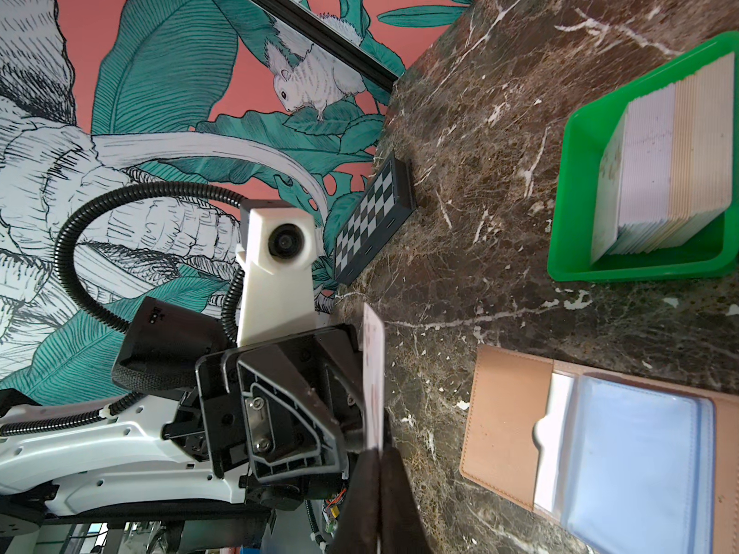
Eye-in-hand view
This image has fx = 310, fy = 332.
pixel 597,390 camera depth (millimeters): 205
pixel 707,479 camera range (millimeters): 151
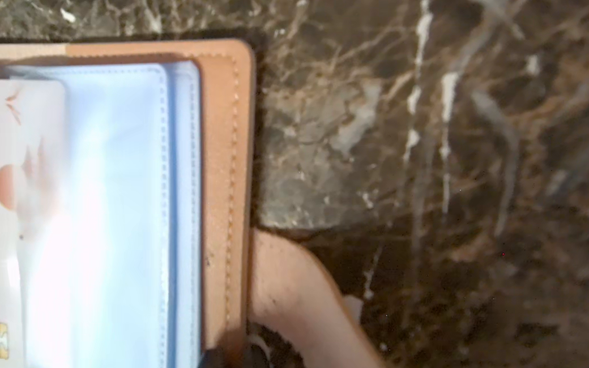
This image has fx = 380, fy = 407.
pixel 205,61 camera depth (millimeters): 85
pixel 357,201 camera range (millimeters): 86
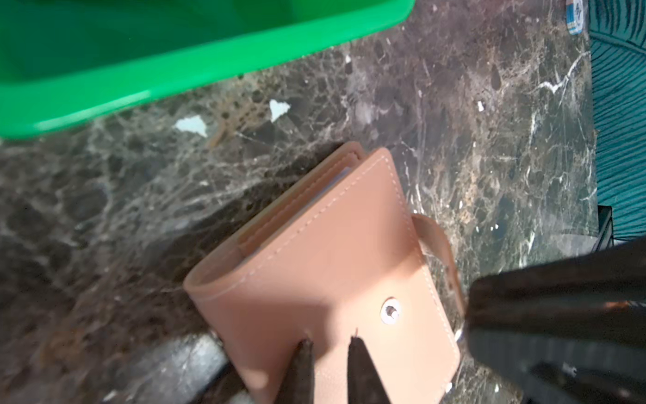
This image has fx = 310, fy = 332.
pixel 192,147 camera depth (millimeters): 86
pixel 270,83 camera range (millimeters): 99
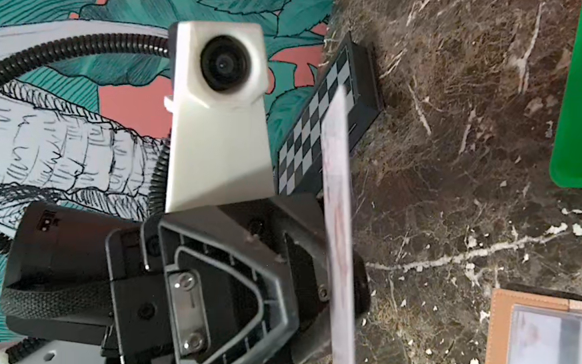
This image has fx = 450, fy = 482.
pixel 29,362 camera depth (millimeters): 290
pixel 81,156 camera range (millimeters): 709
